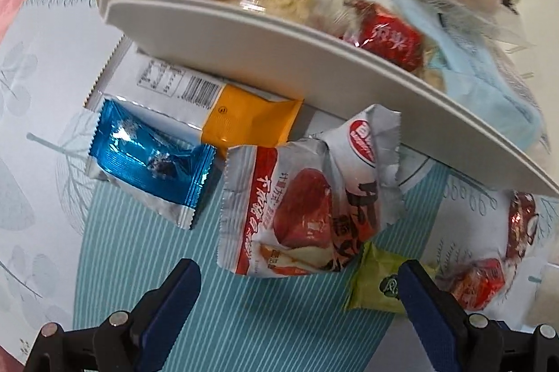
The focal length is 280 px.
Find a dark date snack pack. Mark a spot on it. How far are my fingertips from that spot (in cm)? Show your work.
Where the fingertips would meet: at (295, 261), depth ≈ 13.1 cm
Dark date snack pack: at (303, 204), depth ≈ 11.1 cm
Ahead = object depth − fingertip depth = 11.1 − 13.1 = -2.0 cm
Right of the fingertips ≈ 0.3 cm
Down from the fingertips ≈ -2.9 cm
Total distance = √(ahead² + right² + down²) = √((-2.0)² + 0.3² + (-2.9)²) = 3.5 cm
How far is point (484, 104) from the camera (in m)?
0.099
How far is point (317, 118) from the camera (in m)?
0.167
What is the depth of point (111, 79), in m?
0.134
